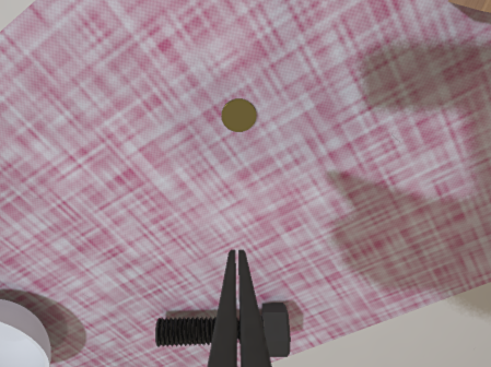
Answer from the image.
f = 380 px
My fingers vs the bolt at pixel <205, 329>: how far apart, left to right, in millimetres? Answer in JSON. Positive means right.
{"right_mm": -19}
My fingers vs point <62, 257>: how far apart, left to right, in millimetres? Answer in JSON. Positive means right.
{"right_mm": -114}
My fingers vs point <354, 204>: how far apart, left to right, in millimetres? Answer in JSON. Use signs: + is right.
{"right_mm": 74}
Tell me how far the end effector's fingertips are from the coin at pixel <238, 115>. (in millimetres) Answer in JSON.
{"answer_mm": 107}
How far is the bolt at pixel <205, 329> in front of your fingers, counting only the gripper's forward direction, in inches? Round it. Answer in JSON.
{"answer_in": 4}
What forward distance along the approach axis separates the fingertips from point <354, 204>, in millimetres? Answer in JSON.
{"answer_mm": 109}
